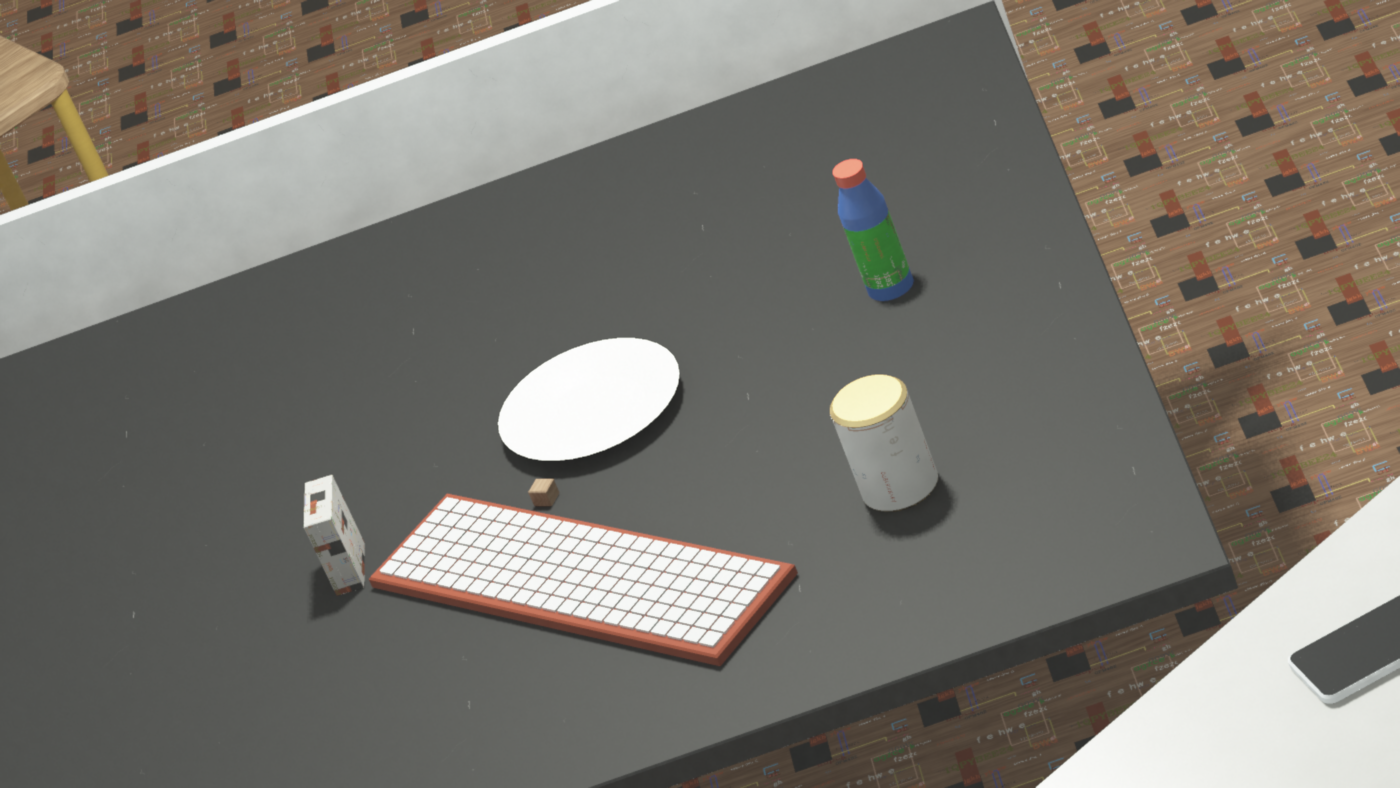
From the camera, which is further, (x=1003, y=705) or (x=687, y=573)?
(x=1003, y=705)

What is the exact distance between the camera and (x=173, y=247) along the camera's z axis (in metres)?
4.63

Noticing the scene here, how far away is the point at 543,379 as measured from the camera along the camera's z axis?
419.5 centimetres

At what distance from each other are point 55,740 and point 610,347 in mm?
680

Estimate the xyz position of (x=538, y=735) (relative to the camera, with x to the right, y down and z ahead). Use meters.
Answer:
(-0.146, 0.309, 3.769)

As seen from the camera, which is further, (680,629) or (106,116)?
(106,116)

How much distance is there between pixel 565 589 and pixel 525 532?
4.46 inches

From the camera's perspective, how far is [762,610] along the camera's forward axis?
3798mm

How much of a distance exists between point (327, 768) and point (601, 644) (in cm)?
27.6

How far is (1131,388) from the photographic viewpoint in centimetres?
389.5

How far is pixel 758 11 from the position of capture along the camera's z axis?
4.57 metres

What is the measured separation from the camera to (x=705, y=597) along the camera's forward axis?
3.83m

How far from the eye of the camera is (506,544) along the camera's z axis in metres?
3.99

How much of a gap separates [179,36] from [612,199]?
97.88 inches

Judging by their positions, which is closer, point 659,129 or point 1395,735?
point 1395,735

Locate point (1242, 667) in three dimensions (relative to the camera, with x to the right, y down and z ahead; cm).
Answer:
(42.9, 21.6, 329.3)

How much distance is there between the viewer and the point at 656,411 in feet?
13.39
